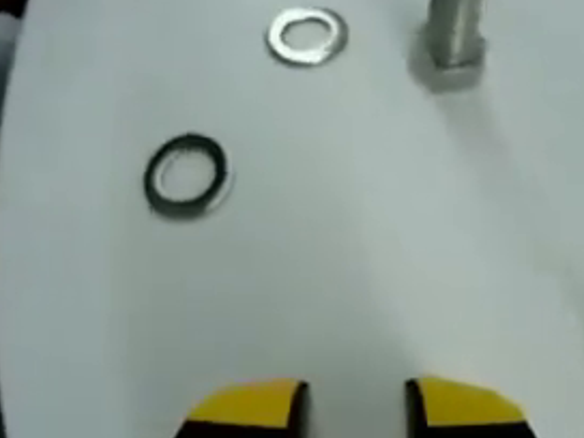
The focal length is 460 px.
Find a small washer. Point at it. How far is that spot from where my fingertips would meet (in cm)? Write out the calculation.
Where the fingertips would meet: pixel (353, 389), depth ≈ 12.5 cm
Small washer: pixel (297, 16), depth ≈ 20.3 cm
Ahead = object depth − fingertip depth = 20.3 − 12.5 = 7.8 cm
Right of the fingertips ≈ -2.4 cm
Down from the fingertips ≈ -13.9 cm
Straight-line distance = √(ahead² + right² + down²) = √(7.8² + (-2.4)² + (-13.9)²) = 16.1 cm
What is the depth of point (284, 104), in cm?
17.9
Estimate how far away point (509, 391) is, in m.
0.123
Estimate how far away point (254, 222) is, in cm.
15.5
